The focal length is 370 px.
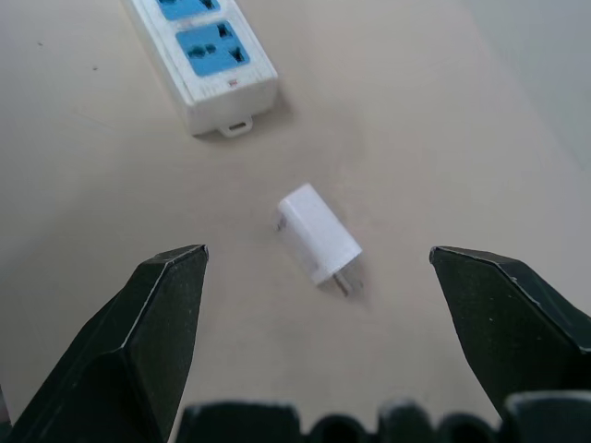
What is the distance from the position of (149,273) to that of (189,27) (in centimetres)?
17.3

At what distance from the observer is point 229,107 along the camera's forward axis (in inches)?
7.88

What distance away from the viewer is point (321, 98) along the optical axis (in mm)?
239

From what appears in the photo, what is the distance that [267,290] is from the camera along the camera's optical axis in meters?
0.186

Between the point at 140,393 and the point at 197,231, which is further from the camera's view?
the point at 197,231

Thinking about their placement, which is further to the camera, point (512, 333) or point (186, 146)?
point (186, 146)

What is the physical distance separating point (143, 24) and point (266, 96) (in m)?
0.076

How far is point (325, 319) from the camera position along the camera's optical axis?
186 millimetres

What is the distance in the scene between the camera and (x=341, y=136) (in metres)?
0.233

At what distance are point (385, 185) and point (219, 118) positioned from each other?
0.108m

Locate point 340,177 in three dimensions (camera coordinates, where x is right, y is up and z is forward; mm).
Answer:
(30, 26, 222)

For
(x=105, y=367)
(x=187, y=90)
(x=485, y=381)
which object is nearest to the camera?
(x=105, y=367)

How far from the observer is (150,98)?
0.214 m

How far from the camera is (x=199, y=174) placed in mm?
203

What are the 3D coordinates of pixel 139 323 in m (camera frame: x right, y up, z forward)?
(-0.026, -0.018, 0.062)

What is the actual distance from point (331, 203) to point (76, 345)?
169mm

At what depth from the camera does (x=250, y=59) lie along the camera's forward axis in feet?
0.655

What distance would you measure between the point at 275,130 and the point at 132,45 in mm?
102

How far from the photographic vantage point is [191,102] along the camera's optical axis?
0.186 meters

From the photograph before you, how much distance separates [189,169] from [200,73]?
0.051 m

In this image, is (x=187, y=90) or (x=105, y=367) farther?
(x=187, y=90)

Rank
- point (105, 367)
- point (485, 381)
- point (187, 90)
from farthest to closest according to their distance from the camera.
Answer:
point (187, 90)
point (485, 381)
point (105, 367)

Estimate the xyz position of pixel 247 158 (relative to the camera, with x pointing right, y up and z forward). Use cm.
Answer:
(-2.5, 3.6, 21.4)
